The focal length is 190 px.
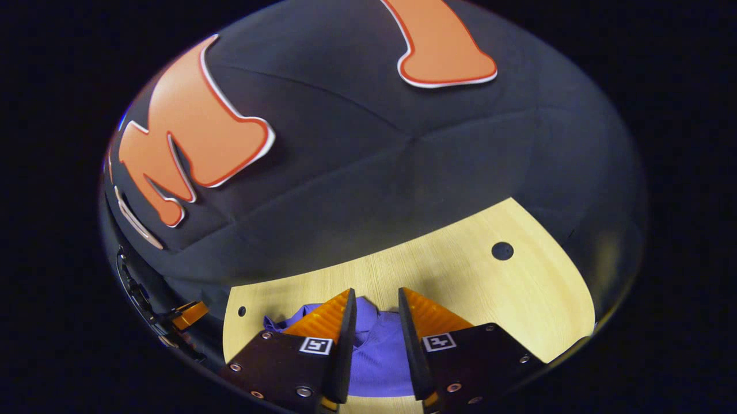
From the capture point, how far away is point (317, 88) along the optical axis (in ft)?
0.479

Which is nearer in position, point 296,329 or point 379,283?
point 296,329

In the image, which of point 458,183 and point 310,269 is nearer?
point 458,183

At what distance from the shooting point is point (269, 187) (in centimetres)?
23.0

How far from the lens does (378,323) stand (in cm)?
30.3

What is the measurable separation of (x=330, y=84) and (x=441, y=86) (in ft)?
0.425

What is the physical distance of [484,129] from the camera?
215mm

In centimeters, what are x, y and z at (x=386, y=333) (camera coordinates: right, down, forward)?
(3.1, 26.4, 28.1)

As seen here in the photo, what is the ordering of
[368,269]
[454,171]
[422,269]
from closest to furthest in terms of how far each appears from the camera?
[454,171] → [422,269] → [368,269]

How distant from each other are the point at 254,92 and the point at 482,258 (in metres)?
0.504

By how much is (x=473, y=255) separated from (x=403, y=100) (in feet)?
1.220

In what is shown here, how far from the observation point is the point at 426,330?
0.076 m

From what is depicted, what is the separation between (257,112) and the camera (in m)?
0.147

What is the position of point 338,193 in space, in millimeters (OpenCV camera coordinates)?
(-45, -31, 268)

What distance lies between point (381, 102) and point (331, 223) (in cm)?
23.4

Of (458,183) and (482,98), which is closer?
(482,98)

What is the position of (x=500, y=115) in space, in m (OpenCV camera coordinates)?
(0.202, -0.170, 0.193)

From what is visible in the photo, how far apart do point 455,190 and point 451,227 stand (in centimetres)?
16.7

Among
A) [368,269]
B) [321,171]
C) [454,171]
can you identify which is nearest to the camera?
[321,171]

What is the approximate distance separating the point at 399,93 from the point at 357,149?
3.73 inches

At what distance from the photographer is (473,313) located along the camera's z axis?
256 mm

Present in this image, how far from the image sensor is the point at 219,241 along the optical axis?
0.298 metres

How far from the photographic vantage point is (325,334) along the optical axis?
0.079m
